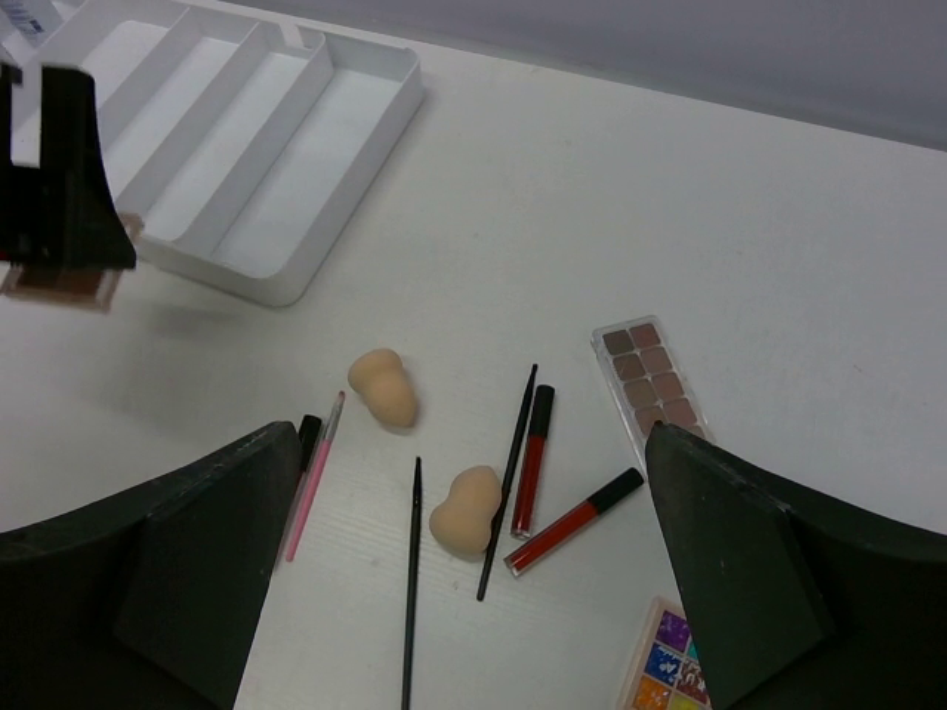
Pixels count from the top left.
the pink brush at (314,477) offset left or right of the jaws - left by 0.10m
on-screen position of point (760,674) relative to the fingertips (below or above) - below
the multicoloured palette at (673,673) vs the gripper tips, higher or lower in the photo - lower
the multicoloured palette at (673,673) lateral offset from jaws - right by 0.12m
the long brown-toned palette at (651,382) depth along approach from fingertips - 0.17m
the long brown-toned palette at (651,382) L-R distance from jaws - right by 0.13m
